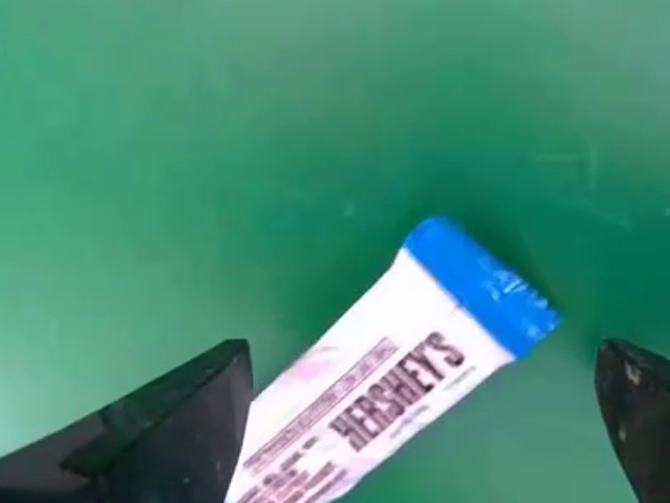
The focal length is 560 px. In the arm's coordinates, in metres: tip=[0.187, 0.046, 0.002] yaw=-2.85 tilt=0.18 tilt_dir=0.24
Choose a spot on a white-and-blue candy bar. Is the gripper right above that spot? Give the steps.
White-and-blue candy bar: pixel (372, 390)
Where the gripper would land: (431, 362)
Error right in the picture ≈ -0.011 m
Error up in the picture ≈ -0.005 m
Picture right, in the arm's axes = (cos(yaw), sin(yaw)) = (cos(-2.85), sin(-2.85)) = (-0.958, -0.287)
Picture up, in the arm's axes = (-sin(yaw), cos(yaw)) = (0.287, -0.958)
Move = error right × picture right + error up × picture up = -0.011 × (-0.958, -0.287) + (-0.005) × (0.287, -0.958) = (0.009, 0.008) m
Goal = tip + move = (0.187, 0.046) + (0.009, 0.008) = (0.196, 0.054) m
Distance to move = √(0.009² + 0.008²) = 0.012 m
Lined up (within 0.02 m)? 0.012 < 0.02, so yes
